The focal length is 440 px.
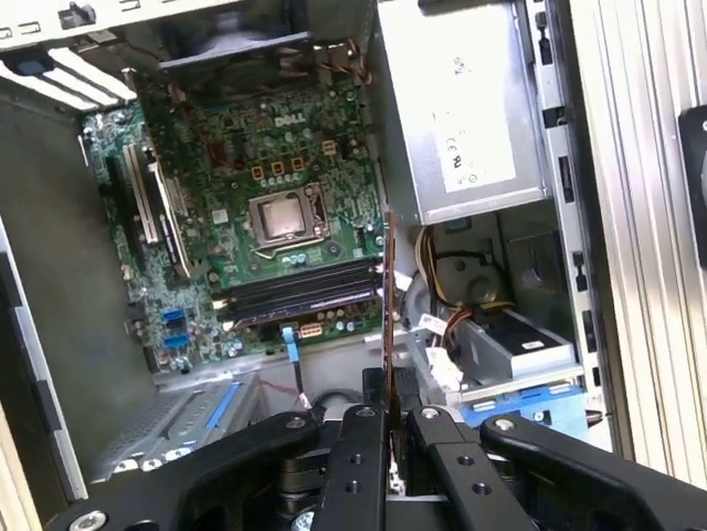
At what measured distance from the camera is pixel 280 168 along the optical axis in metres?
0.389

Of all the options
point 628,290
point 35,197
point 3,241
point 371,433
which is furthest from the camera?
point 628,290

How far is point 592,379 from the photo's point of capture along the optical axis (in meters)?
0.267

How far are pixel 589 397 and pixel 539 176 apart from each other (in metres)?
0.140

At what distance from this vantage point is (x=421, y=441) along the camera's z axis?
10.8 cm

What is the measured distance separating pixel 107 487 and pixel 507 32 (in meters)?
0.371

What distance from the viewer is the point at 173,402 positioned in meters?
0.387

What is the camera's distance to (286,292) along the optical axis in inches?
15.78

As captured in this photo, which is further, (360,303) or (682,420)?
(682,420)

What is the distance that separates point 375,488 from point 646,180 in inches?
17.83

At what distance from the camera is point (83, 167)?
0.378m

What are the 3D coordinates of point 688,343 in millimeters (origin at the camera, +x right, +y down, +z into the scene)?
(340, 74, 439)

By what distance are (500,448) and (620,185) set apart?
1.294 ft

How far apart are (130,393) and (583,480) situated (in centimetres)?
37.4

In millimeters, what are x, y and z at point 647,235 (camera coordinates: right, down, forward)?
(288, -34, 424)

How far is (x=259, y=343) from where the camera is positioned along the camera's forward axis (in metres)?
0.413

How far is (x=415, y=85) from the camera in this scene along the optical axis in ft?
0.827

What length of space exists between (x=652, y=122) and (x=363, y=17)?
305 mm

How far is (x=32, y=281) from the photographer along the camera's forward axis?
0.928 feet

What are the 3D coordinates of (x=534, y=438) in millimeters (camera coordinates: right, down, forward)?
(44, 42, 107)

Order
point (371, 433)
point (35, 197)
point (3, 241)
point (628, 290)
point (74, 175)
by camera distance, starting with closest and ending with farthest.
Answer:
point (371, 433) < point (3, 241) < point (35, 197) < point (74, 175) < point (628, 290)

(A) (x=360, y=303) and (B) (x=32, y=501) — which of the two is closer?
(B) (x=32, y=501)
